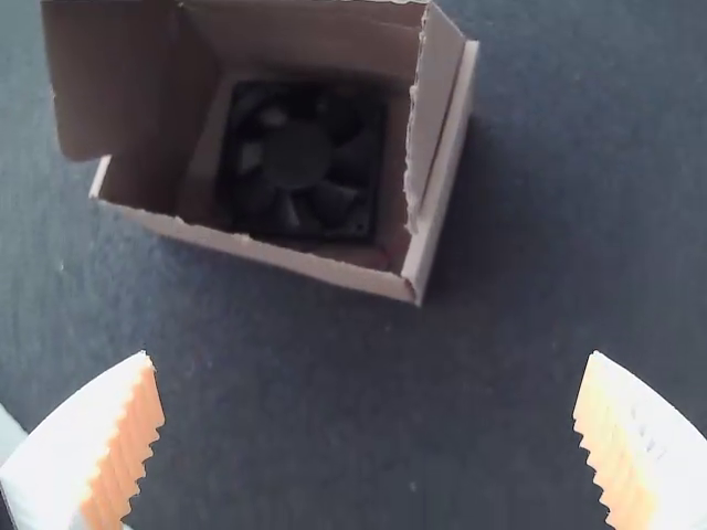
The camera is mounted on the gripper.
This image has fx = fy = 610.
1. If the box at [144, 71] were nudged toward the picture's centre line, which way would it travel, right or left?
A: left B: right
B
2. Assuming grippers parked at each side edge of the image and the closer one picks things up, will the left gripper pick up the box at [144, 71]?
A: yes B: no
A
